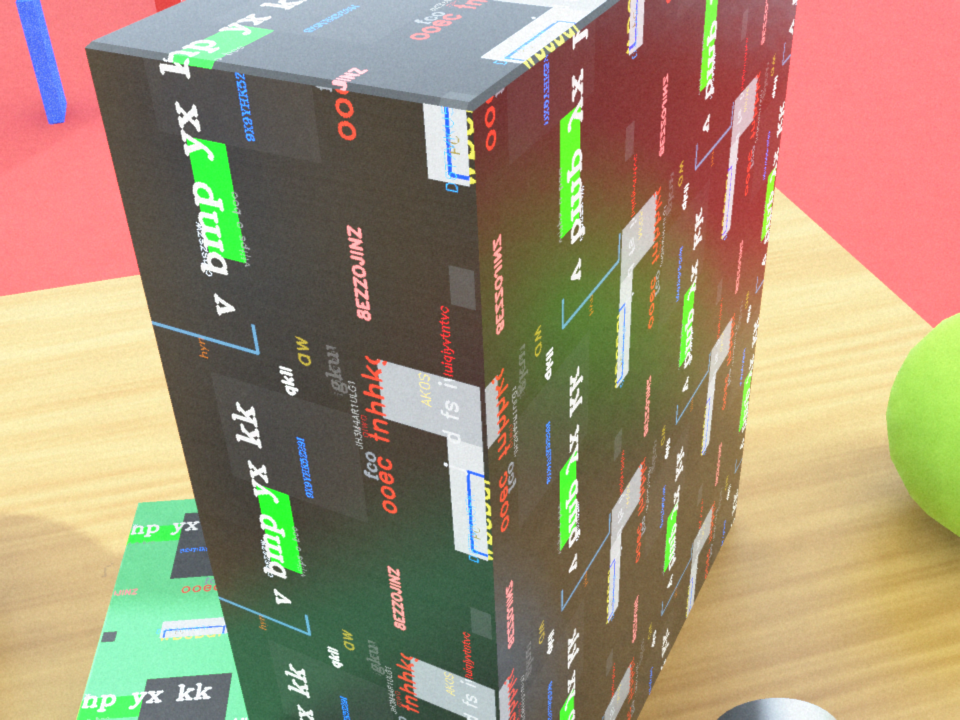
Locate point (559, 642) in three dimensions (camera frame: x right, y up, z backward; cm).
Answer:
(1.6, -5.5, -21.9)

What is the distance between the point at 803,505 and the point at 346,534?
0.730 ft

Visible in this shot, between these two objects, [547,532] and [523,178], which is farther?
[547,532]

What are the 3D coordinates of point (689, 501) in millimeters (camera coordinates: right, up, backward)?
(55, -37, -295)

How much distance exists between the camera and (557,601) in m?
0.211

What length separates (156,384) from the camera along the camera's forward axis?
442mm

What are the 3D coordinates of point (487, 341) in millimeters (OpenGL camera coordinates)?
(1, 3, -153)

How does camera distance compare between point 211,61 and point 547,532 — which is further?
point 547,532

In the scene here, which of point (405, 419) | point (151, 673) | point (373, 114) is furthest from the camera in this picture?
point (151, 673)

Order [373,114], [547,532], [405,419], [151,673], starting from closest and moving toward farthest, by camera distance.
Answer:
[373,114] → [405,419] → [547,532] → [151,673]

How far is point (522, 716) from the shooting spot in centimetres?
20.8

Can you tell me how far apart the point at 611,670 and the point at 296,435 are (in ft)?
0.385

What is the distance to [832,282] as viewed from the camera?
1.594 feet

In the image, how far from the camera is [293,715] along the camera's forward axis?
0.232 m

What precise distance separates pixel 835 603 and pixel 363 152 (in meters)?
0.246

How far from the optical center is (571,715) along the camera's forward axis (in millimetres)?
240

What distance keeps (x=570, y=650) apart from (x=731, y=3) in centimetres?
13.3

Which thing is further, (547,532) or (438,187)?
(547,532)

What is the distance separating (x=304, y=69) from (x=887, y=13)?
10.316 feet

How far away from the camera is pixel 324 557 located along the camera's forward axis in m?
0.197

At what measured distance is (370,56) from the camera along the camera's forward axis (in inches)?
5.85

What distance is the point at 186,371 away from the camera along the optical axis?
187 millimetres

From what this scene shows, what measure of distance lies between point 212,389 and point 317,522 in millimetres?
29
